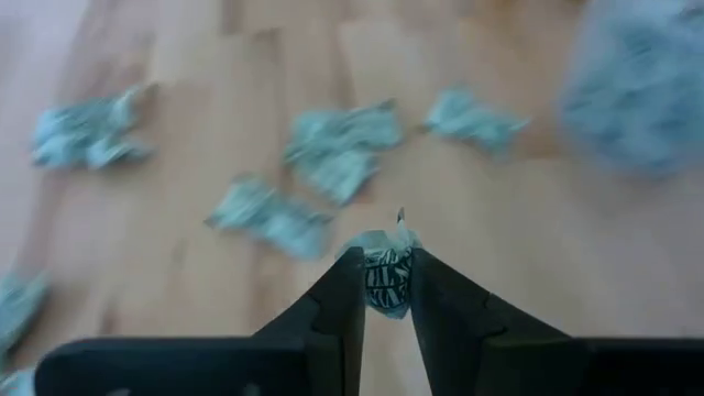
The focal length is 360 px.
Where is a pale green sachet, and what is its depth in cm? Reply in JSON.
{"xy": [267, 213], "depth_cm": 17.0}
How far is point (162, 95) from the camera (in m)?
0.224
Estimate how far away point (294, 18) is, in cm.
26.5
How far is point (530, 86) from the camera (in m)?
0.227
